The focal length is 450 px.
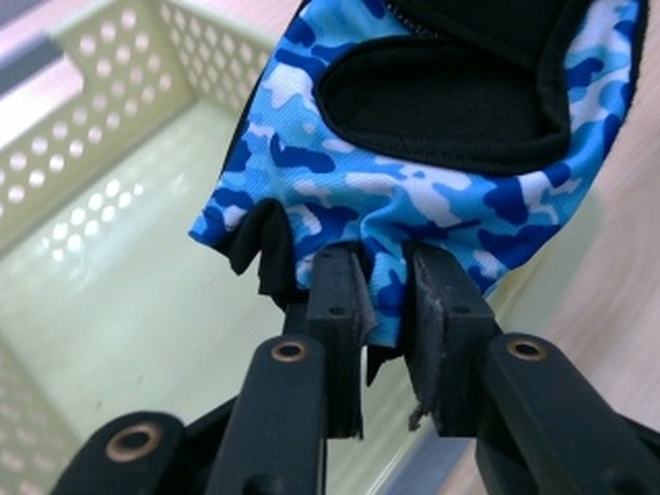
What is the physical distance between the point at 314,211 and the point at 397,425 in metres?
0.144

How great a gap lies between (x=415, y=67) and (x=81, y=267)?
0.252 meters

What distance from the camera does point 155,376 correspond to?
23.3 centimetres

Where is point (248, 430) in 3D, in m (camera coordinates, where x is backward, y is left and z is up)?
(-0.053, 0.010, -0.021)

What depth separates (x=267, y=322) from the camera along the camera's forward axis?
240mm

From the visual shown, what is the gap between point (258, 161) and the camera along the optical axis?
3.79 inches

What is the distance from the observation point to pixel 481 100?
0.301 ft

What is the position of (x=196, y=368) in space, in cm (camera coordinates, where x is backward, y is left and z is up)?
(-23.3, 6.8, -6.2)

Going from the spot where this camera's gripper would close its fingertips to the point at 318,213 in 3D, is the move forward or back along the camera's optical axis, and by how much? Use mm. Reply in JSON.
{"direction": "back", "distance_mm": 18}

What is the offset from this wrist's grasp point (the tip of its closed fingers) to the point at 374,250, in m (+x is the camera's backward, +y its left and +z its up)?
(0.024, 0.004, 0.007)

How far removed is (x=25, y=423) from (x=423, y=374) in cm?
20.5

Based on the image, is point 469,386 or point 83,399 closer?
point 469,386

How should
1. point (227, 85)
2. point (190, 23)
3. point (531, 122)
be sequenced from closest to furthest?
point (531, 122) < point (190, 23) < point (227, 85)

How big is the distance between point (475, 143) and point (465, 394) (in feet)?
0.152

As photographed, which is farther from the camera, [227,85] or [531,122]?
[227,85]

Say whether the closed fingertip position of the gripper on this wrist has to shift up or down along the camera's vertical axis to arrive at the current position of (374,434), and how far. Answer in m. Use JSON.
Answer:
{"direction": "down", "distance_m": 0.078}

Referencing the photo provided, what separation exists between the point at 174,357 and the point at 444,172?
0.197m

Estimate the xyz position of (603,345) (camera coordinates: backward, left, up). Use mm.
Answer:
(-205, -129, -46)

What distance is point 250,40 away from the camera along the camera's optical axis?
241mm

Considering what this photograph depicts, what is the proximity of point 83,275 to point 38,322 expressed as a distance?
0.114 ft

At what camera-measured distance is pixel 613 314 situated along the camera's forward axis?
21.2 centimetres

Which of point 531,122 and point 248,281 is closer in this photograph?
point 531,122

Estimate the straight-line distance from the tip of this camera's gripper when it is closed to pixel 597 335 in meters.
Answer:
0.152

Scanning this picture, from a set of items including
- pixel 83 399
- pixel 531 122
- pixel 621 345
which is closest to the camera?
pixel 531 122

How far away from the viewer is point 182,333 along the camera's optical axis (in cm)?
24.4

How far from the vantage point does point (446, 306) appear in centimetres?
7.0

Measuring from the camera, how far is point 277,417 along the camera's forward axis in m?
0.055
